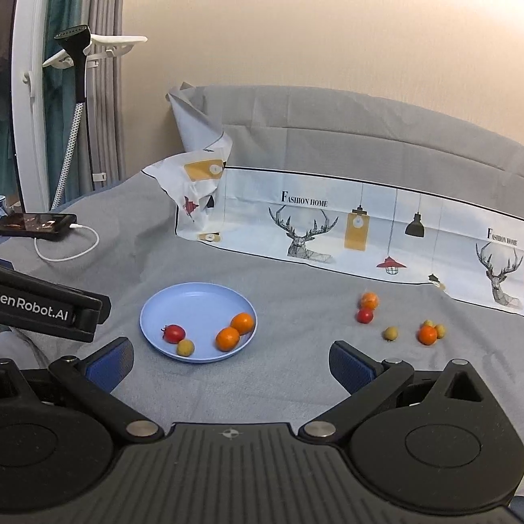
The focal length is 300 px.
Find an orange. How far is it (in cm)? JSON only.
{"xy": [226, 339], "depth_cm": 45.2}
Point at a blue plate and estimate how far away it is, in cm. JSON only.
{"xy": [204, 308], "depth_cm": 54.7}
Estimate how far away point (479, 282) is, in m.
0.63
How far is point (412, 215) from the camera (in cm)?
69.0
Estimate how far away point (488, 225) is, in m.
0.60
